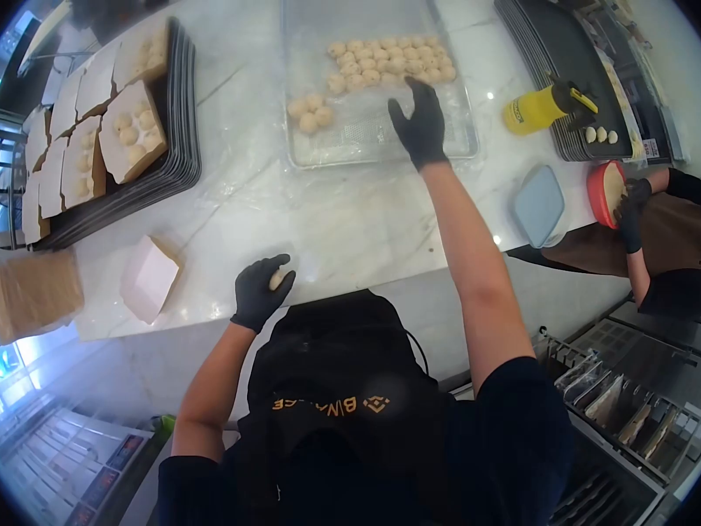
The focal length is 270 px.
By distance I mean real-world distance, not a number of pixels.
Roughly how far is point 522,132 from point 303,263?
0.618 metres

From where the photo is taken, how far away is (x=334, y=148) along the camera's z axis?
481 mm

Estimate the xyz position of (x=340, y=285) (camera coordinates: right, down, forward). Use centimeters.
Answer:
(-2.1, 4.6, 55.8)

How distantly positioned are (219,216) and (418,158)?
1.301ft

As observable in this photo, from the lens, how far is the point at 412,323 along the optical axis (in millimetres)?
1376

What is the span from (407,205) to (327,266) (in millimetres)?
206

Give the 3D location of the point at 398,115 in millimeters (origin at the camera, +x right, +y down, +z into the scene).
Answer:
(78, -236, 381)

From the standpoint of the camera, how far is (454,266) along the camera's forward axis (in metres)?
0.400

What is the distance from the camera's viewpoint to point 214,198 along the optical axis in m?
0.483

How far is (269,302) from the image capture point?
457 mm

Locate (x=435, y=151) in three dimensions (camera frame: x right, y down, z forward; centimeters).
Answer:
(13.7, -17.9, 39.0)

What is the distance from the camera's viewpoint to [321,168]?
0.493m

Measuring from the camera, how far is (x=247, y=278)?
17.83 inches

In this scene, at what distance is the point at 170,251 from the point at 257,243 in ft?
0.695

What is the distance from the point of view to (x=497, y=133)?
0.494m

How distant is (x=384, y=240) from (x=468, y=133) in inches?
12.02

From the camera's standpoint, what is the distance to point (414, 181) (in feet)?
1.700

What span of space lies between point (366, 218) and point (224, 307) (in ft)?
1.191
